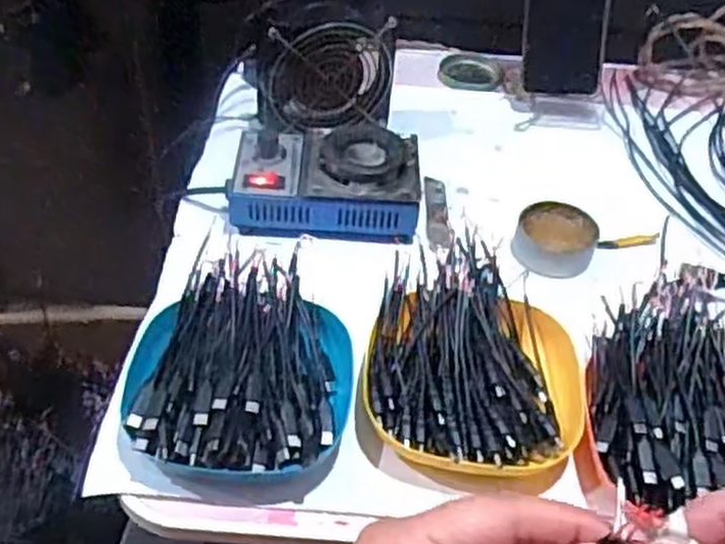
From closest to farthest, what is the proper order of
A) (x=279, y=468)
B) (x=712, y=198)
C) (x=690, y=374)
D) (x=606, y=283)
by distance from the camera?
(x=279, y=468) < (x=690, y=374) < (x=606, y=283) < (x=712, y=198)

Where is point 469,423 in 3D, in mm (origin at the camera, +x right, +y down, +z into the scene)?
(65, 91, 482)

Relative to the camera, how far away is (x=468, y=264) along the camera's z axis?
555mm

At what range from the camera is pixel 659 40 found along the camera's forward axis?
0.83 meters

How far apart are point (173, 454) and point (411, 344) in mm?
168

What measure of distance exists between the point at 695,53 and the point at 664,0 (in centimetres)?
6.6

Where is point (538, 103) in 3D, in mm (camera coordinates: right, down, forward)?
(175, -167, 790)

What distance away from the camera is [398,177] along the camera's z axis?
24.84 inches

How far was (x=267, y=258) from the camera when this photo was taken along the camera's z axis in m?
0.55

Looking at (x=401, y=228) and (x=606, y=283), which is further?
(x=401, y=228)

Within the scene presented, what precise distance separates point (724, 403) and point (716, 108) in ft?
1.33

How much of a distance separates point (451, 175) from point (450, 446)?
0.976 feet

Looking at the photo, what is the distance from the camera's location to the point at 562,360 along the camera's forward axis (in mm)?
530

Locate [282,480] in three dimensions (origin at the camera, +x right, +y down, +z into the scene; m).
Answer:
(-0.047, 0.121, 0.466)

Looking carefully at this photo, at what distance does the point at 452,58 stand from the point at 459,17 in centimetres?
7.1

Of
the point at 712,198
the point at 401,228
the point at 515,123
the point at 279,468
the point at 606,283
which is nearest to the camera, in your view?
the point at 279,468

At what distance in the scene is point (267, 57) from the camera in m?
0.69

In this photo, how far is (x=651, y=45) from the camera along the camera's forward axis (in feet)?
2.73

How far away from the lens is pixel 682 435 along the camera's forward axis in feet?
1.57

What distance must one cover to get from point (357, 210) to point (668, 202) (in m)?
0.28

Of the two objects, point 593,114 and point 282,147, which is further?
point 593,114

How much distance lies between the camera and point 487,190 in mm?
695

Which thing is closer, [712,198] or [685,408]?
[685,408]
